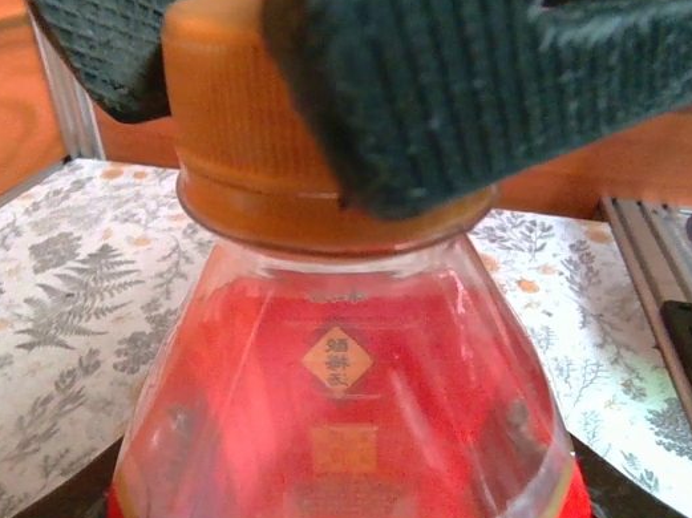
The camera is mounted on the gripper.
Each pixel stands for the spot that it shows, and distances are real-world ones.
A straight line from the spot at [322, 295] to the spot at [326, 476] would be 22 mm long.
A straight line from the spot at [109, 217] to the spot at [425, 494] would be 601 mm long.
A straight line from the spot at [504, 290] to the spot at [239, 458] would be 468 mm long.
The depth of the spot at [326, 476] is 63 mm.
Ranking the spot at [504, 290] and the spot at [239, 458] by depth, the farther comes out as the spot at [504, 290].
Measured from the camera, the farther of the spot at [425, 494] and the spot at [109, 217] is the spot at [109, 217].
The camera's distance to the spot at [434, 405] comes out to 66 mm.
